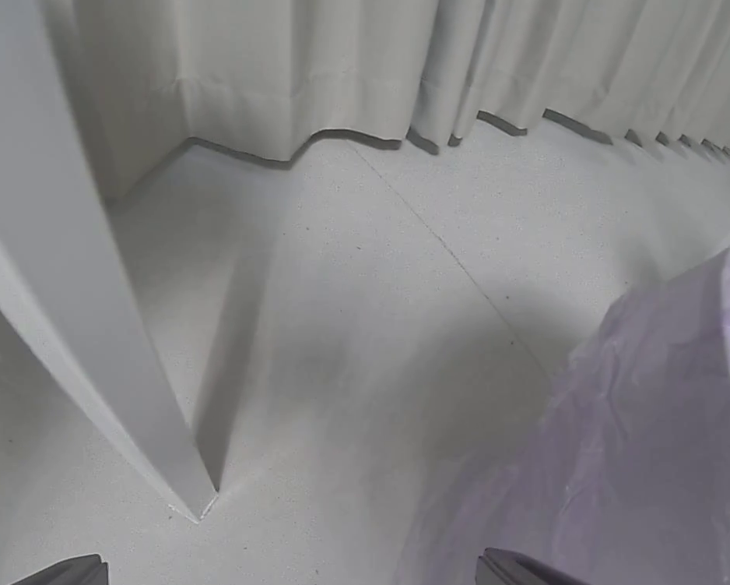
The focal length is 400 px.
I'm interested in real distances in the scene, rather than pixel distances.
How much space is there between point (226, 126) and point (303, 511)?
1.454 feet

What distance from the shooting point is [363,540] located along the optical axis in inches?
9.74

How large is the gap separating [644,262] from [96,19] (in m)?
0.741

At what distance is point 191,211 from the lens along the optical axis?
0.432 meters

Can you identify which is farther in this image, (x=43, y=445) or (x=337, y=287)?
(x=337, y=287)

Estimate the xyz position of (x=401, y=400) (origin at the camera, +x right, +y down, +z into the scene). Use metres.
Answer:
(0.032, 0.089, 0.330)

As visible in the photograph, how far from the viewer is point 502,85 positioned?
0.670m

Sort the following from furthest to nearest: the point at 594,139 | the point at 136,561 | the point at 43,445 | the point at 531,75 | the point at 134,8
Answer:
the point at 594,139, the point at 531,75, the point at 134,8, the point at 43,445, the point at 136,561

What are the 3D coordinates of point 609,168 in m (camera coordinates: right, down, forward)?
(0.498, -0.258, 0.776)

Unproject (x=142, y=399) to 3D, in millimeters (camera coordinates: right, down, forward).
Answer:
(-68, 32, 108)

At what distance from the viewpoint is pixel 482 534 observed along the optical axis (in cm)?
26.7

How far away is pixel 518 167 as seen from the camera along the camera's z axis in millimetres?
659

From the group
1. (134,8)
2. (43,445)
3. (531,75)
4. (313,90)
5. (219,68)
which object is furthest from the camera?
(531,75)

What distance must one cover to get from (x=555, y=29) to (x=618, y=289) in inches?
16.60

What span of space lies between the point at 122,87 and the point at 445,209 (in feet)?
1.310

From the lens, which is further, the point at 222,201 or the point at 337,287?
the point at 222,201

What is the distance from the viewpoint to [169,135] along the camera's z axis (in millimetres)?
458

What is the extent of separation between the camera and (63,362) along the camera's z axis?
78 millimetres

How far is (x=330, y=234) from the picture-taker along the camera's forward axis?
1.473 ft

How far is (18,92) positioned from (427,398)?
334 millimetres

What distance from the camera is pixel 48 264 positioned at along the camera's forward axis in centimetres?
6.1

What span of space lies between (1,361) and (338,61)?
50.6cm

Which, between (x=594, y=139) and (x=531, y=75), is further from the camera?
(x=594, y=139)
